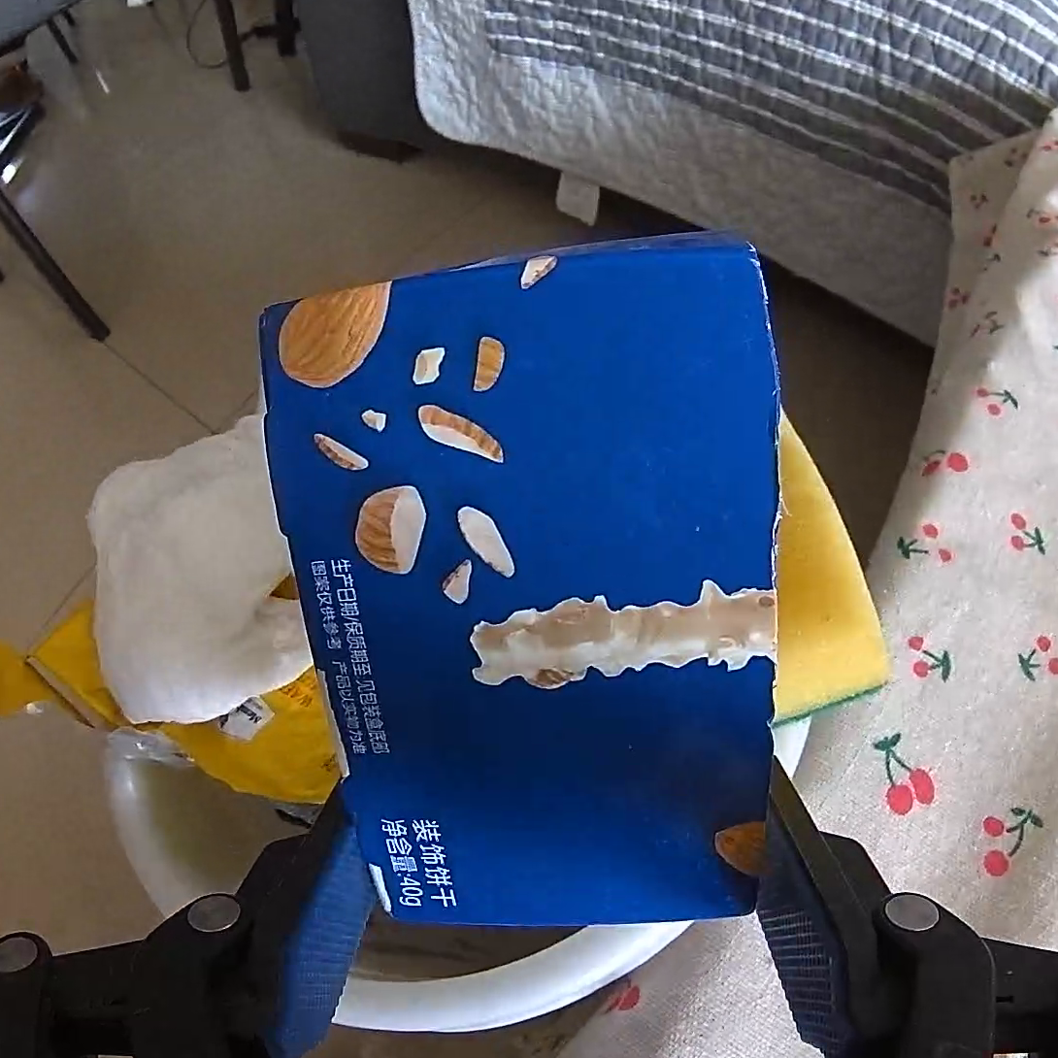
Relative to the camera, the blue biscuit box sits at a depth of 84 mm.
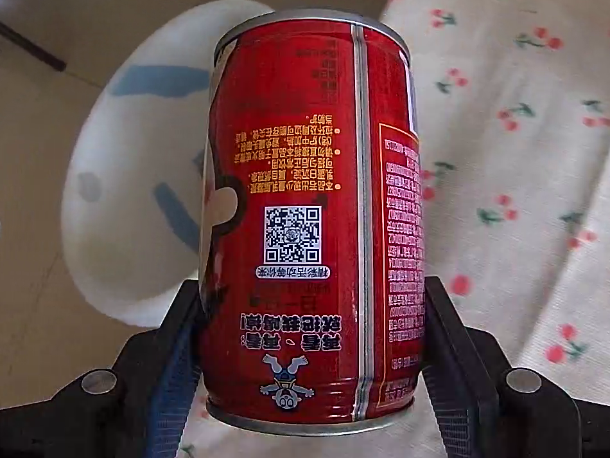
Relative to the camera, the red cartoon can sits at a depth of 89 mm.
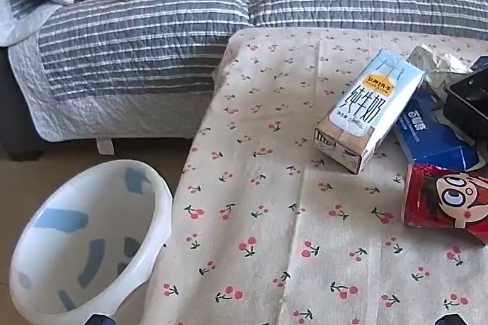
Relative to the camera, the cartoon can sits at a depth of 238 mm.
